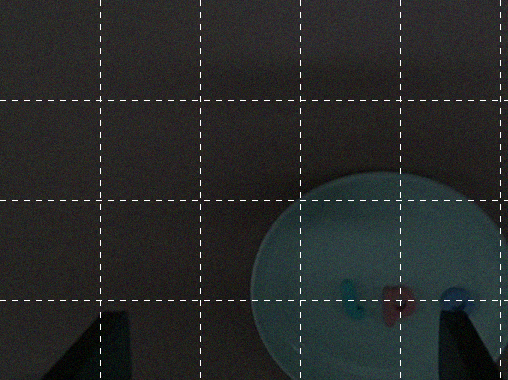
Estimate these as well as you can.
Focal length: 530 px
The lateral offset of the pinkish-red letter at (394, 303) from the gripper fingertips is 6.8cm to the right.
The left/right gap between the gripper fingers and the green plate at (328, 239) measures 1.7cm to the right.
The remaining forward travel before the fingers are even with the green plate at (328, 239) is 23.7cm.
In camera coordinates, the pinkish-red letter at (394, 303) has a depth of 40.9cm.
